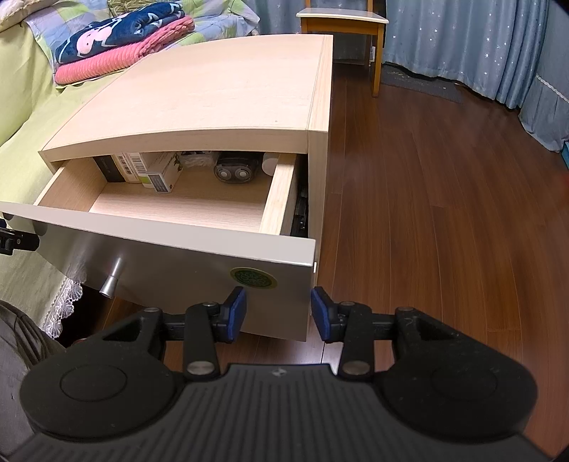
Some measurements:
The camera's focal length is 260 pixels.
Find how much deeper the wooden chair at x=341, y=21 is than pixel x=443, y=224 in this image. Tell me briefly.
143 millimetres.

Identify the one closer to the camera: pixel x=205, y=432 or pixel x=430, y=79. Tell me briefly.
Should be pixel x=205, y=432.

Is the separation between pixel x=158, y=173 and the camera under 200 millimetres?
no

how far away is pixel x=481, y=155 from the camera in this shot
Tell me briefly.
Maybe 958 millimetres.

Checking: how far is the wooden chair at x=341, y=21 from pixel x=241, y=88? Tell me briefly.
Approximately 1098 millimetres.

